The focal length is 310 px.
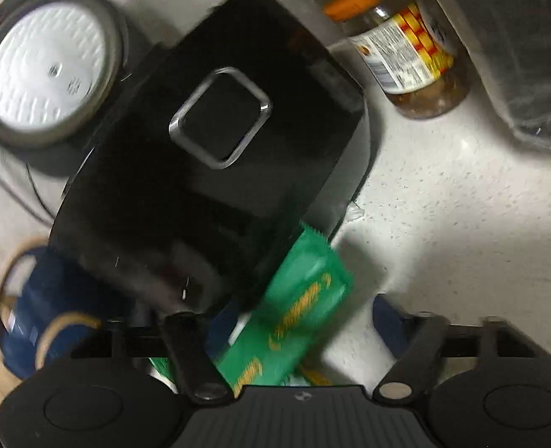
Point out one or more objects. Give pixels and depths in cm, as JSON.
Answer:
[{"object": "counter", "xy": [488, 210], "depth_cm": 14.4}, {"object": "green wrapper", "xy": [295, 319], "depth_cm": 14.8}, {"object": "black cooker", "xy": [215, 176], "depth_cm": 15.7}]

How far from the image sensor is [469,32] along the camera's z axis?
81 mm

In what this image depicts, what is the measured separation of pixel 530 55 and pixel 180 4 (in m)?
0.46

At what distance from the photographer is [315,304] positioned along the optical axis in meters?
0.14

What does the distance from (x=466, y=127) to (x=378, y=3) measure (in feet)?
0.34

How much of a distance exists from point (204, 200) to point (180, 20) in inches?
16.07

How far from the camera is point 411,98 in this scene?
196 millimetres

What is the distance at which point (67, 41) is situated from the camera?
1.017 feet

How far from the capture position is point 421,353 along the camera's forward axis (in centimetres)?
6.6

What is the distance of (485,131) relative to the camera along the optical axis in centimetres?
16.8

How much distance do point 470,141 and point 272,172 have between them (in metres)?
0.14

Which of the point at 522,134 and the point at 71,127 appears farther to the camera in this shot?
the point at 71,127

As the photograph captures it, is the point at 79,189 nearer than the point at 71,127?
Yes

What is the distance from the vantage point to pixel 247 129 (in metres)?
0.16

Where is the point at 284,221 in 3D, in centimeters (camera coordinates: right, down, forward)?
(0.5, -0.1, 18.2)

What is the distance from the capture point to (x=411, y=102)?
0.656 ft

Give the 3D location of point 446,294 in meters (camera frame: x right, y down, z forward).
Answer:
(0.088, 0.037, 0.141)

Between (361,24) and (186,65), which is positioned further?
(361,24)
